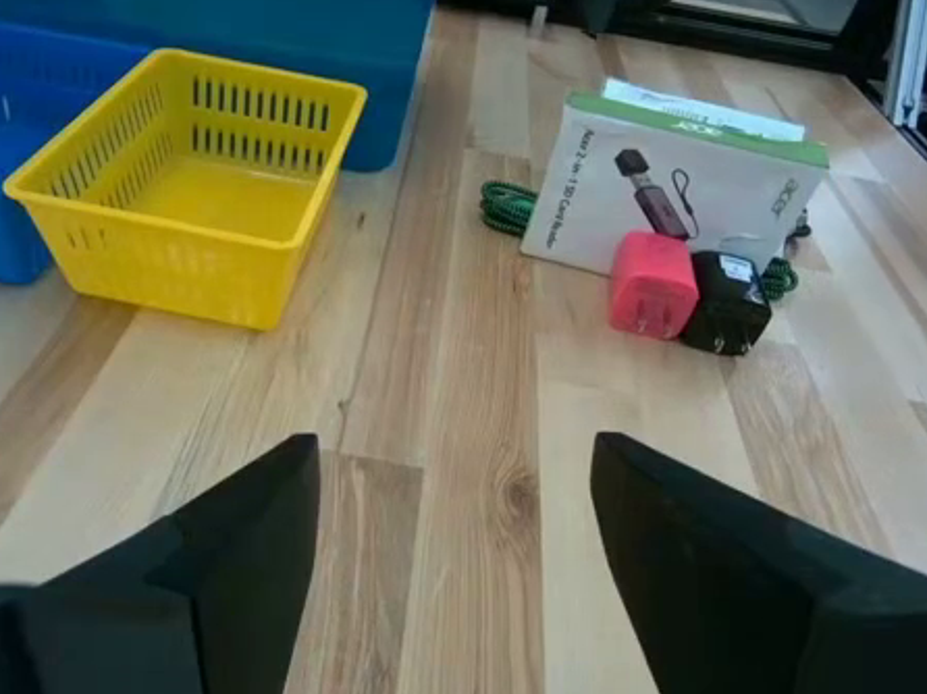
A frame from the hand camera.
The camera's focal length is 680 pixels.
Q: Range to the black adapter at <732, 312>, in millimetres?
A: 296 mm
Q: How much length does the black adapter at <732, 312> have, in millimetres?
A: 46 mm
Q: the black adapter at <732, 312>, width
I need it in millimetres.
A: 30 mm
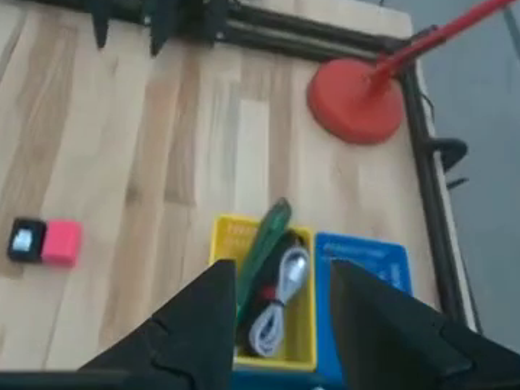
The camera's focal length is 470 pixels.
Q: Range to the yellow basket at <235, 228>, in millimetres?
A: 524 mm
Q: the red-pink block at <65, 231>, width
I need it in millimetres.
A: 34 mm
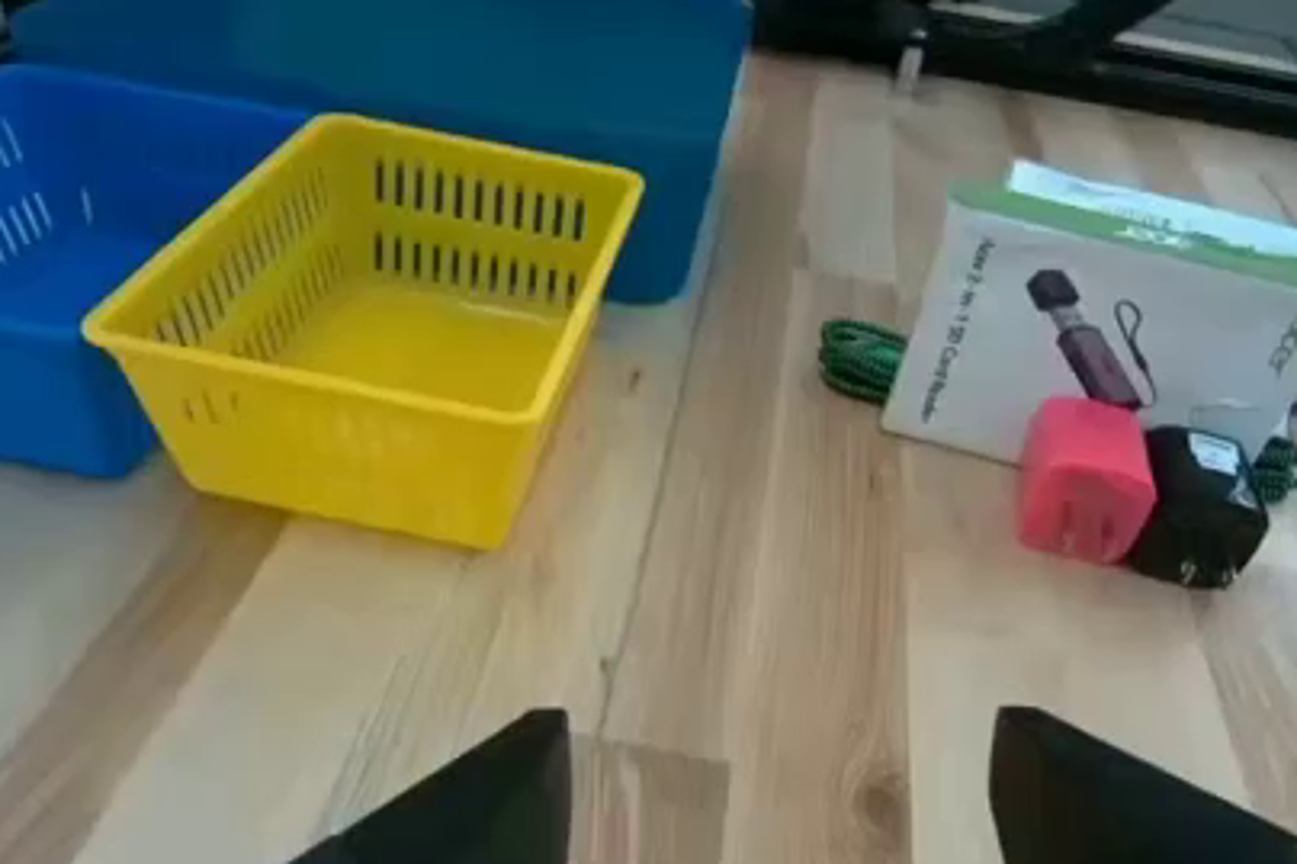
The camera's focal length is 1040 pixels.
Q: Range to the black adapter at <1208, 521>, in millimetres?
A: 296 mm
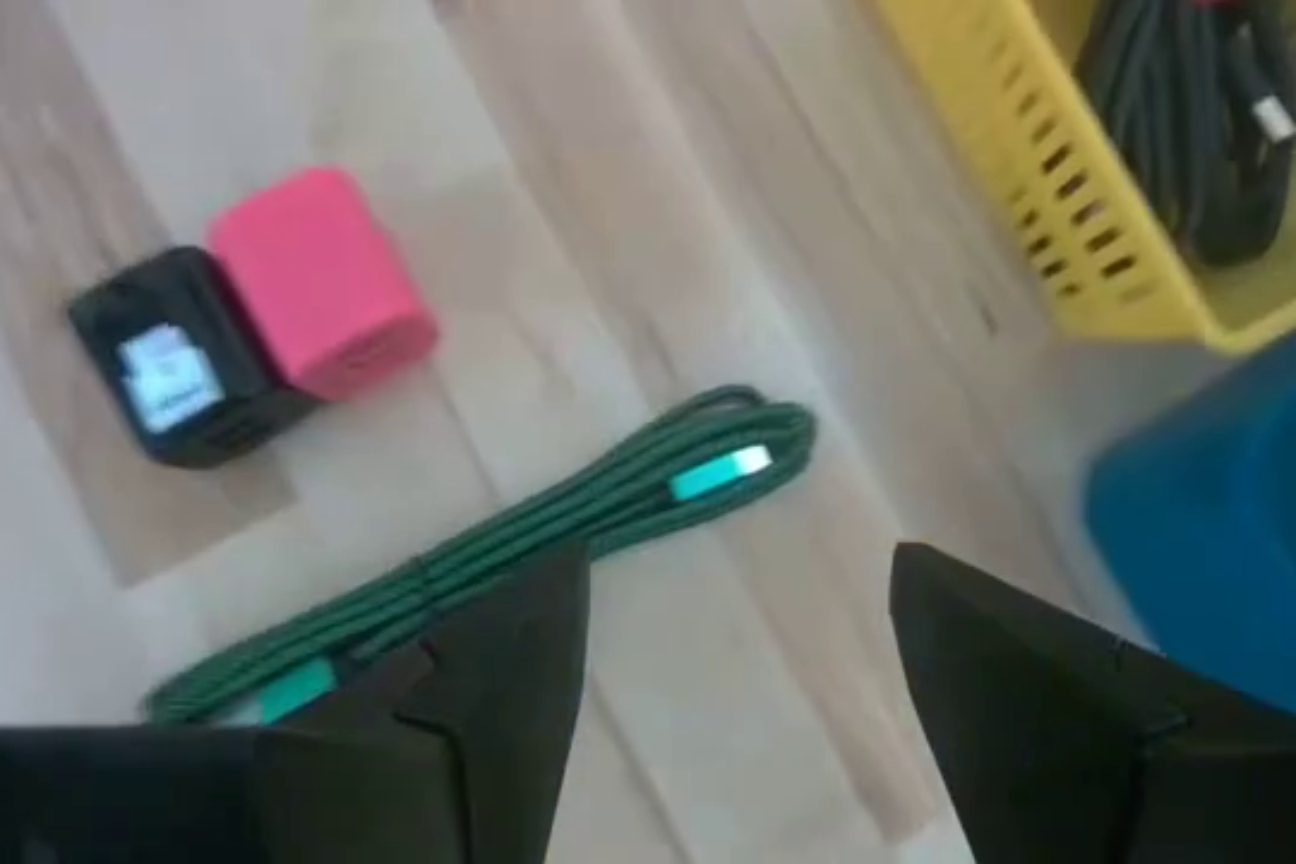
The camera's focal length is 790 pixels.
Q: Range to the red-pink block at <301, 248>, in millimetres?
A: 165 mm
